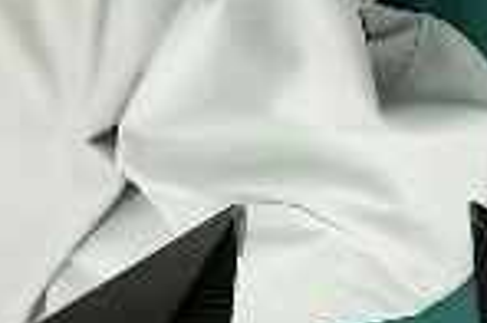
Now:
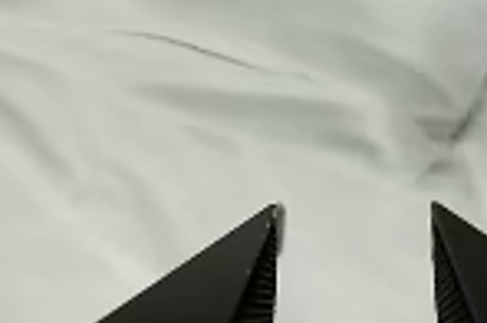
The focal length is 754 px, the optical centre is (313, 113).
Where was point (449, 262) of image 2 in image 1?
on the gripper
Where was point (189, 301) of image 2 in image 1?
on the gripper
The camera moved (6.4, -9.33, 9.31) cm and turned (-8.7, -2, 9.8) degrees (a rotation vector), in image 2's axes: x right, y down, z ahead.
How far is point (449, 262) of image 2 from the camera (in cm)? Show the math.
Same point in image 1: it moves with the camera, so can't triangulate
Depth ≈ 15.7 cm
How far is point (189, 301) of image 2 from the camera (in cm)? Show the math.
Same point in image 1: it moves with the camera, so can't triangulate
Depth ≈ 11.7 cm
